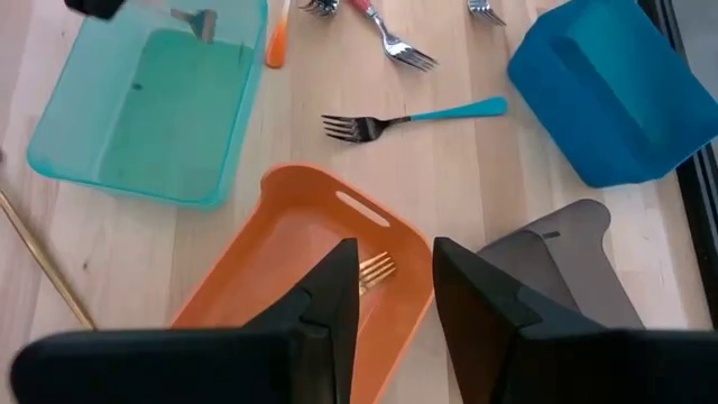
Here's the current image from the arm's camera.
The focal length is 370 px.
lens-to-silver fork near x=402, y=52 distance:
38.0 cm
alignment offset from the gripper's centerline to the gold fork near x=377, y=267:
0.6 cm right, 10.9 cm down
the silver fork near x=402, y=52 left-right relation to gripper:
right
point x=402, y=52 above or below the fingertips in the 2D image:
above
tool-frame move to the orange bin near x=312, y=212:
5.1 cm left, 6.6 cm down, 20.2 cm forward
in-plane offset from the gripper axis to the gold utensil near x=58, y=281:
24.3 cm left, 10.1 cm down
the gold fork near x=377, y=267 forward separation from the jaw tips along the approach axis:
18.0 cm
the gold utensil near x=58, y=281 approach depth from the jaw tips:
14.5 cm
